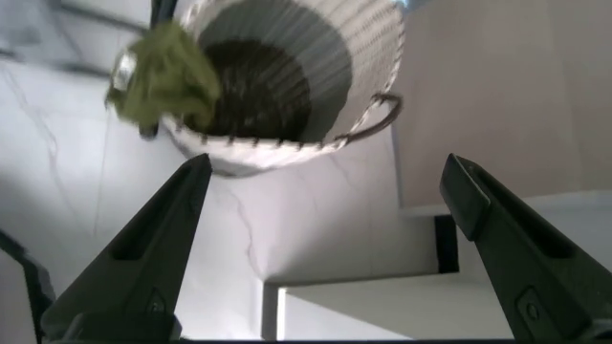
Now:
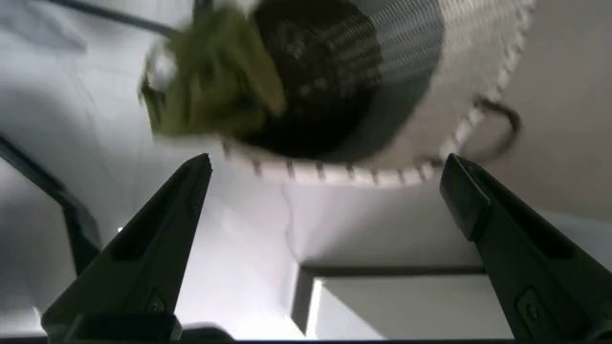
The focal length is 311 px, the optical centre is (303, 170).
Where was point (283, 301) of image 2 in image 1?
[252, 321]
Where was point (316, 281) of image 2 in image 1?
[281, 291]
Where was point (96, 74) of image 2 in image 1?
[60, 116]
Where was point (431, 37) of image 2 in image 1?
[343, 65]
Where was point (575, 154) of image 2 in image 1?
[480, 150]
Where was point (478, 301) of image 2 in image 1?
[431, 288]
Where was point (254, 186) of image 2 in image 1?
[213, 209]
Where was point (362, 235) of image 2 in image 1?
[321, 248]
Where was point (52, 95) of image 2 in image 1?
[17, 136]
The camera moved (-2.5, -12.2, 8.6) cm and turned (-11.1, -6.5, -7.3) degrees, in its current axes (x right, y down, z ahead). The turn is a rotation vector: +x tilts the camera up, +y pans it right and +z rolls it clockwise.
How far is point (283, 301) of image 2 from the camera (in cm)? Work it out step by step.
In image 1: (252, 321)
Lens distortion: small
With the camera's turn undone = (252, 321) rotated by (11.1, 6.5, 7.3) degrees = (276, 246)
Parallax in y = 246 - 301 = -55 px
Pixels from centre = 246 - 170 = 76 px
Depth = (focal length * move down - pixels from centre * move ahead) / parallax = (311 * (-12.2) - 76 * 8.6) / (-55) = (-3794.2 - 653.6) / (-55) = -4447.8 / (-55) = 80.9 cm
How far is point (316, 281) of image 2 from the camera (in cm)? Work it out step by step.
In image 1: (281, 291)
Lens distortion: small
With the camera's turn undone = (281, 291) rotated by (11.1, 6.5, 7.3) degrees = (306, 224)
Parallax in y = 224 - 281 = -57 px
Pixels from centre = 224 - 170 = 54 px
Depth = (focal length * move down - pixels from centre * move ahead) / parallax = (311 * (-12.2) - 54 * 8.6) / (-57) = (-3794.2 - 464.4) / (-57) = -4258.6 / (-57) = 74.7 cm
